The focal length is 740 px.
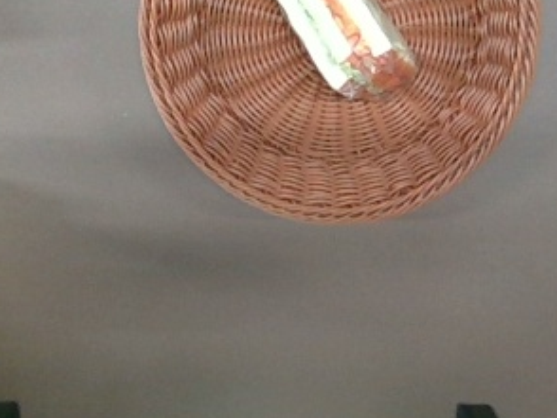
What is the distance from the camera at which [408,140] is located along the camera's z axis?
0.594 m

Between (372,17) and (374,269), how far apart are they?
255 mm

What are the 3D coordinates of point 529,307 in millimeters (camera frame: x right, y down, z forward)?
(224, 87, 651)

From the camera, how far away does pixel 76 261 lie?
67.1 centimetres

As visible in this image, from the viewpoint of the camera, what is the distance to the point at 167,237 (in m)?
0.656

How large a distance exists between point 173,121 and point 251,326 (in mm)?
214

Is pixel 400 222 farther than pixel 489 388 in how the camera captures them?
No

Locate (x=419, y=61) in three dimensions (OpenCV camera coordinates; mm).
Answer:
(111, -116, 570)

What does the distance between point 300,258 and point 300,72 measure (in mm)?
167

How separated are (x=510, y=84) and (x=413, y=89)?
0.080 metres

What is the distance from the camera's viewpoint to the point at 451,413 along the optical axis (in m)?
0.691

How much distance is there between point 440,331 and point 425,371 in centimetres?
4.3

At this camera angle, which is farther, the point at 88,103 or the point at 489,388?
the point at 489,388

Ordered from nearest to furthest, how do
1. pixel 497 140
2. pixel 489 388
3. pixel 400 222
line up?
pixel 497 140 → pixel 400 222 → pixel 489 388

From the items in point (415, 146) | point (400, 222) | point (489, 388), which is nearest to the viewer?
point (415, 146)

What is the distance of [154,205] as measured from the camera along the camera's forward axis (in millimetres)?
647

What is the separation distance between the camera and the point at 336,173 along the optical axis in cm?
60.2

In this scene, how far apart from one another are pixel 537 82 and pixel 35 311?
48.9 cm

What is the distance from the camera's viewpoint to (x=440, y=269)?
2.118 ft

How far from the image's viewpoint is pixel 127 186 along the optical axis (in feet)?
2.110

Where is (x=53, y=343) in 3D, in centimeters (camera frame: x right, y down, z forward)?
(-21.0, 12.5, 69.9)

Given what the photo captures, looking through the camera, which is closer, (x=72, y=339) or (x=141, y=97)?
(x=141, y=97)

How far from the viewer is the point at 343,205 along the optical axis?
58.4 centimetres
